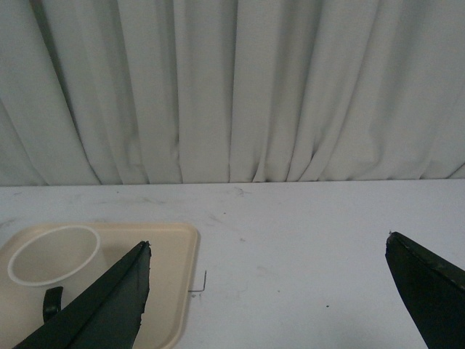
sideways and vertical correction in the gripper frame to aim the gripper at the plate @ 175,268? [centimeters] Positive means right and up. [-9.5, -26.5]
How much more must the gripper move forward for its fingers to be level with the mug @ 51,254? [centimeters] 20.0
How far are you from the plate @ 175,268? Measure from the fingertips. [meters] 0.364
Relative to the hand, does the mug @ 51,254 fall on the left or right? left
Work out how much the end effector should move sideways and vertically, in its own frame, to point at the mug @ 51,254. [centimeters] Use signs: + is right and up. [-24.9, -20.8]
